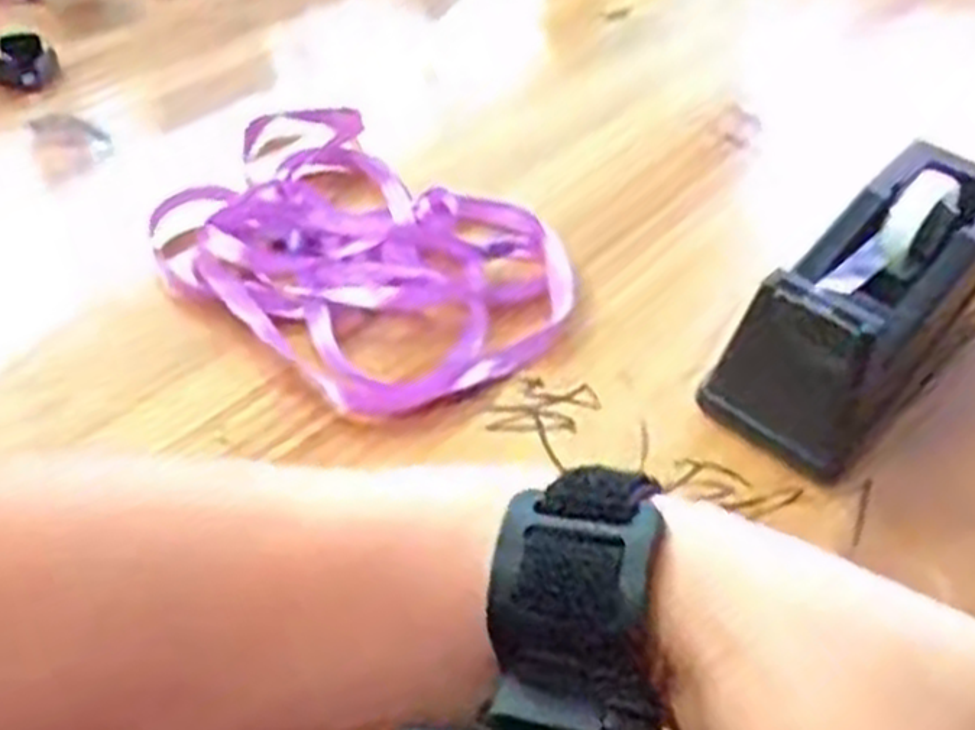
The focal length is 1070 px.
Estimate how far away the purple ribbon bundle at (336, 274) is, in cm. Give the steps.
Endpoints: (243, 134), (546, 351)
Real size ≈ 16.5 cm
Size in the image = sqrt((546 - 243)^2 + (351 - 134)^2) = 373 px
Distance = focal length * real size / size in the image = 1070 * 16.5 / 373 = 47.3 cm
